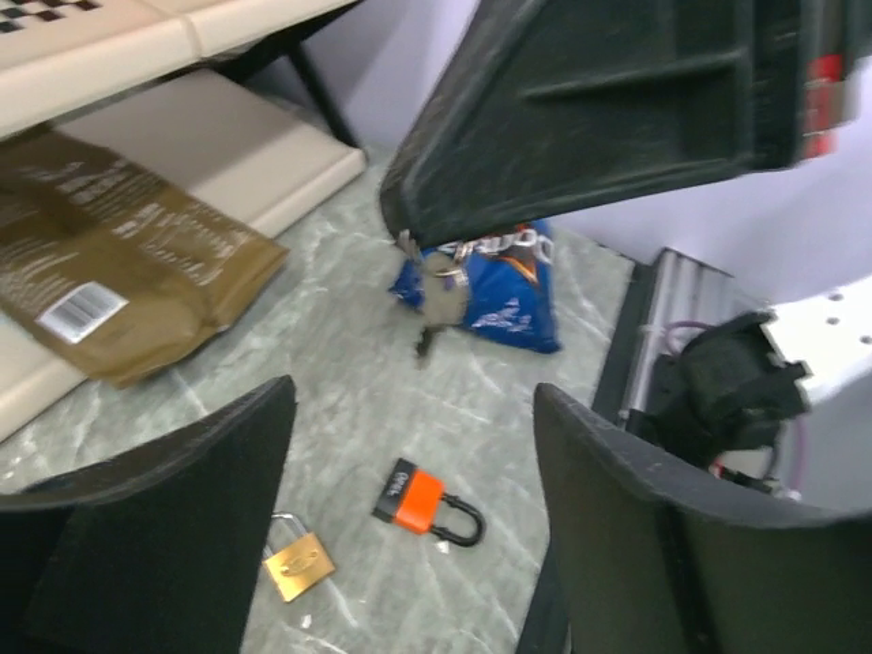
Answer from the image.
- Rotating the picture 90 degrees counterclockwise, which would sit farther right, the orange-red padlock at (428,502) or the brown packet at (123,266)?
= the orange-red padlock
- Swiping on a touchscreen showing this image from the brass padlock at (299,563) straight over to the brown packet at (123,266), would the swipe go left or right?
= left
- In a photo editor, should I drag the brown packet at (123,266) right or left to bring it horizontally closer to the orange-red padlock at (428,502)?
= right
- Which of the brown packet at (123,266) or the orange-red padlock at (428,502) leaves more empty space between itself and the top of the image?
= the orange-red padlock
